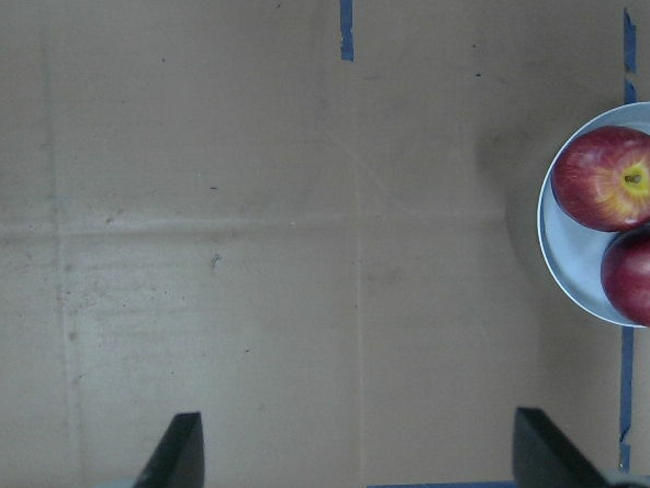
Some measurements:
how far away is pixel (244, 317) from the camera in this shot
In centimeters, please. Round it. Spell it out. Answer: Forty-four centimetres
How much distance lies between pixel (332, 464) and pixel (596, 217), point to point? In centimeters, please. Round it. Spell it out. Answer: Thirty centimetres
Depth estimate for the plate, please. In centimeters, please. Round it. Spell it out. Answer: Forty-three centimetres
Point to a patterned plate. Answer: Not visible
